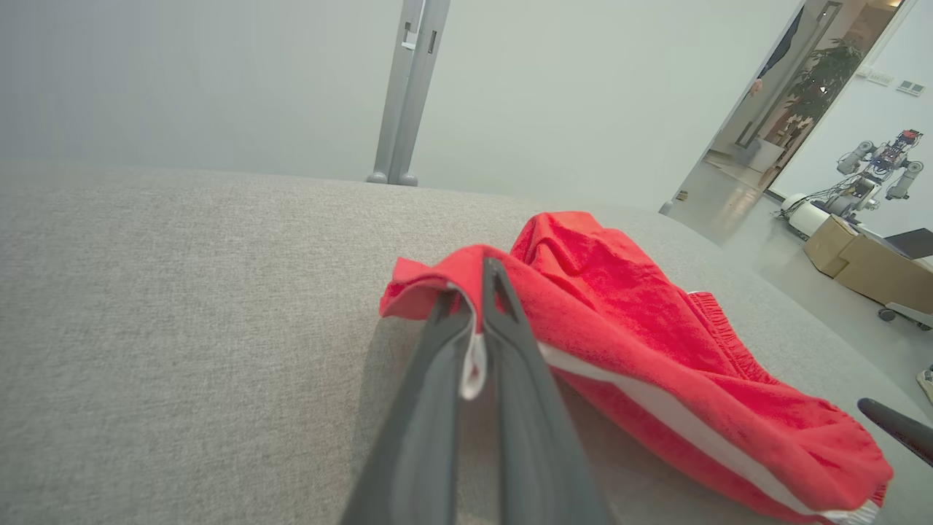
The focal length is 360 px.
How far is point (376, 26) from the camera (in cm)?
54.2
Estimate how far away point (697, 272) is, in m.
0.447
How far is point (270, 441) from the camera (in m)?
0.147
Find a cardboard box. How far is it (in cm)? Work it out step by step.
Pixel: (834, 234)
Edge pixels: (815, 266), (850, 226)
Size in pixels = √((850 − 815)² + (266 − 226)²) = 53 px
Physical size ≈ 27.0 cm
Depth = focal length × physical size ÷ size in pixels = 360 × 27.0 ÷ 53 = 183.4 cm
